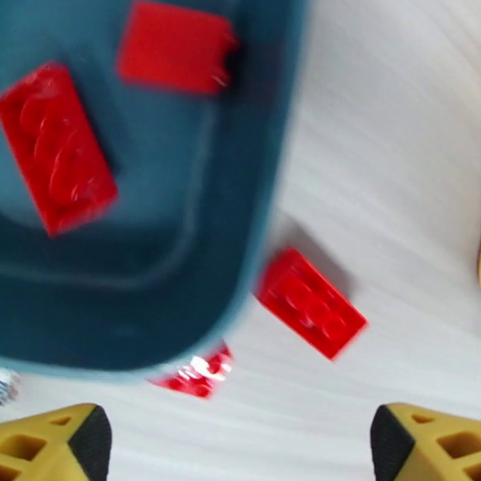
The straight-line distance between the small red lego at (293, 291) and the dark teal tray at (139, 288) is 77 millimeters.
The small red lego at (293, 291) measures 31 millimeters across.
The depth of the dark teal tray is 185 millimeters.
